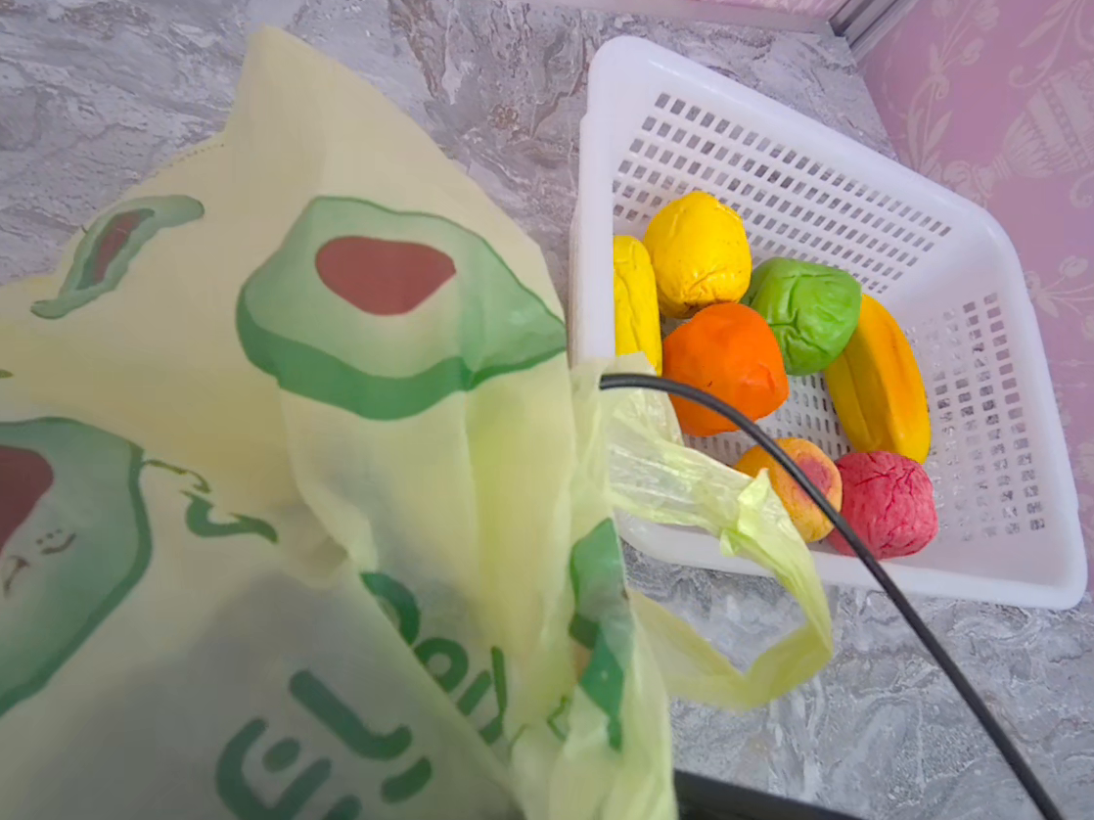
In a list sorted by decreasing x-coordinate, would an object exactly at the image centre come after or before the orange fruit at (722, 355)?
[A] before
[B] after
[B] after
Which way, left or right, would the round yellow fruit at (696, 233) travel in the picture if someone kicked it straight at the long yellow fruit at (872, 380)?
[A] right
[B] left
[A] right
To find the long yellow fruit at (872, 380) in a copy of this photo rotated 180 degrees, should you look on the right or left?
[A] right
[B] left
[B] left
